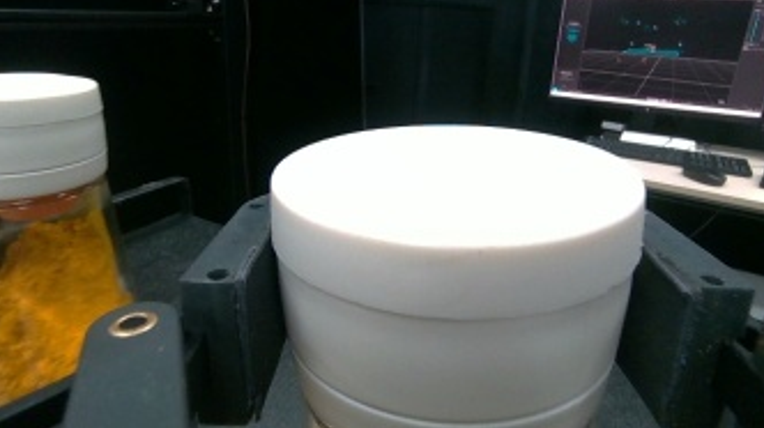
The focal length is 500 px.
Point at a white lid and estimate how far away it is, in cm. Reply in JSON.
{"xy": [454, 222], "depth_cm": 6.1}
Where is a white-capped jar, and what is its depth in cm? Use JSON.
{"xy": [8, 127], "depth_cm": 15.5}
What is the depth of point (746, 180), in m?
1.44
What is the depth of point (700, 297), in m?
0.07
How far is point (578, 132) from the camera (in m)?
2.19
